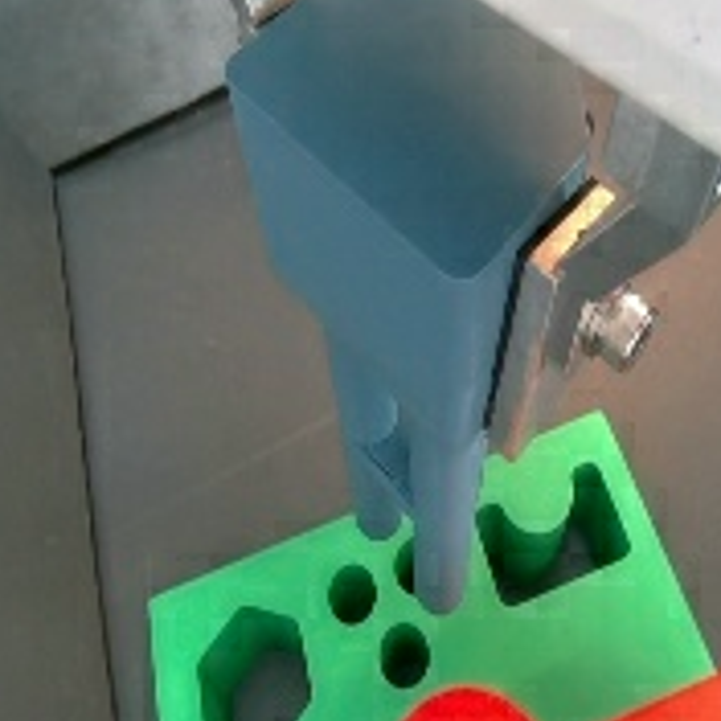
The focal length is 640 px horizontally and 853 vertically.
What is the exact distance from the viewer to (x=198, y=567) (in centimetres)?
35.5

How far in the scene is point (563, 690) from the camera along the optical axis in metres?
0.258

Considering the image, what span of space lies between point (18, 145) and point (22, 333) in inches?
5.93

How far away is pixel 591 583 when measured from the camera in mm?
276

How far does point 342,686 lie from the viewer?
26.9cm

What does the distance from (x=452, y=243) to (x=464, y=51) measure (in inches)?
1.37

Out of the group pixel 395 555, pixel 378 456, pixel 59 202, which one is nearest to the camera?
pixel 378 456

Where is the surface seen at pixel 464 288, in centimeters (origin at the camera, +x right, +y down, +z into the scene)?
(1.9, -0.9, 11.6)

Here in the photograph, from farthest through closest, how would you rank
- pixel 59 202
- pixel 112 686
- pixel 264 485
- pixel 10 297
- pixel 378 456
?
1. pixel 59 202
2. pixel 10 297
3. pixel 264 485
4. pixel 112 686
5. pixel 378 456

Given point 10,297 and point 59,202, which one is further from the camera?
point 59,202

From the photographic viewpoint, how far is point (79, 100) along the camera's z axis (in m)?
0.503

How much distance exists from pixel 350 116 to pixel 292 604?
0.200 meters

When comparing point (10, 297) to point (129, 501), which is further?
point (10, 297)

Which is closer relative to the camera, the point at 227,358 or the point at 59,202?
the point at 227,358

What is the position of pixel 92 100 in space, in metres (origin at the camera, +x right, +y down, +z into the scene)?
(-0.207, -0.150, 0.505)

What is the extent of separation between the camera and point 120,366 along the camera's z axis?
424mm

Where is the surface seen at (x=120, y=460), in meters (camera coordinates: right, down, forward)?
(-0.148, 0.047, 0.392)

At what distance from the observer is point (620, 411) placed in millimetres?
366

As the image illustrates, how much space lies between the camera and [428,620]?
10.93 inches

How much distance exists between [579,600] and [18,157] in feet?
1.491

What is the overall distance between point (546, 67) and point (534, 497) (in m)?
0.197

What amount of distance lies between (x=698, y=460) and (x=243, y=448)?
25.9 centimetres

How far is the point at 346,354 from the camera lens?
0.169 metres
